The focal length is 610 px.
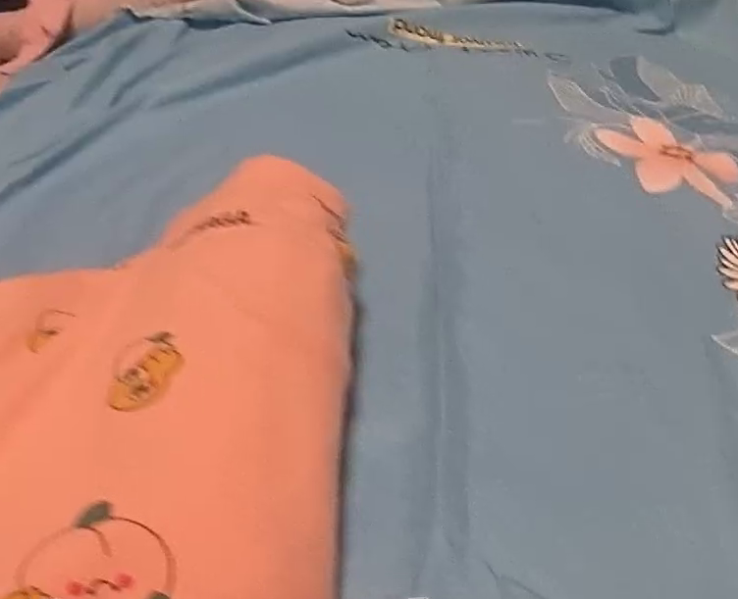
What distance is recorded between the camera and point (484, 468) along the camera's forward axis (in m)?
0.18

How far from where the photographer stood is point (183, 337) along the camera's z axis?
16.2 cm

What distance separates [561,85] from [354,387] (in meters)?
0.31

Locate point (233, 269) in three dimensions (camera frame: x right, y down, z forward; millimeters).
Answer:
(-40, -10, 179)

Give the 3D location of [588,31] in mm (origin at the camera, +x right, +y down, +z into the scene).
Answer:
(207, -253, 495)

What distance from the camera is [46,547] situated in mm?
120

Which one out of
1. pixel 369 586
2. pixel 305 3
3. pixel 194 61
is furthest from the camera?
pixel 305 3

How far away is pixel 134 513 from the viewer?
127 mm

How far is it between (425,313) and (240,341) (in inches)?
3.54

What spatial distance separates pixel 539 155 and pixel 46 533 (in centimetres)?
30.4

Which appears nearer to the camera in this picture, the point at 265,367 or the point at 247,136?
the point at 265,367

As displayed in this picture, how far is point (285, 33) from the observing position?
52.1 cm

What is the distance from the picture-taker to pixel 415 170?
12.42 inches

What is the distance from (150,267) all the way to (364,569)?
118 mm

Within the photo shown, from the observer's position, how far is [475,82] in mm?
404

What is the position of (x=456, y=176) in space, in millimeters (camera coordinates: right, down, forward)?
(46, -65, 310)

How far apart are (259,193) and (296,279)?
1.76 inches

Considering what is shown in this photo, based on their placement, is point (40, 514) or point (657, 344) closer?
point (40, 514)

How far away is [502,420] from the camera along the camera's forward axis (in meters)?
0.19

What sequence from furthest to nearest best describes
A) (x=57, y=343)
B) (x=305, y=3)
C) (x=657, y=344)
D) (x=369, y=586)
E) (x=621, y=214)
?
(x=305, y=3) > (x=621, y=214) > (x=657, y=344) > (x=57, y=343) > (x=369, y=586)

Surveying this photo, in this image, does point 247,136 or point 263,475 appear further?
point 247,136

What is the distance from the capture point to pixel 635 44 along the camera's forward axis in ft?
1.58

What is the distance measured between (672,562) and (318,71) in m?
0.39
